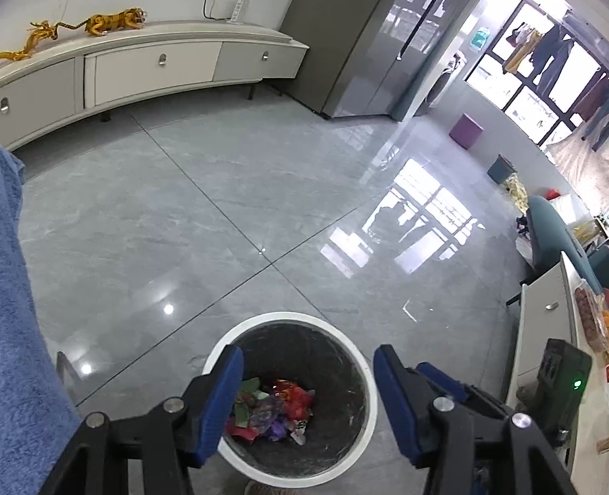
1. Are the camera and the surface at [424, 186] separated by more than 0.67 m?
yep
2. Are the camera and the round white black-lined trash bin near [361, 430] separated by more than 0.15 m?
yep
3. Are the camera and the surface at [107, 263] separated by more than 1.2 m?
nope
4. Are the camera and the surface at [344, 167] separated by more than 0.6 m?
yep
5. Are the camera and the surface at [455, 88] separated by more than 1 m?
yep
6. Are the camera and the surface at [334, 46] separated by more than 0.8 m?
yep
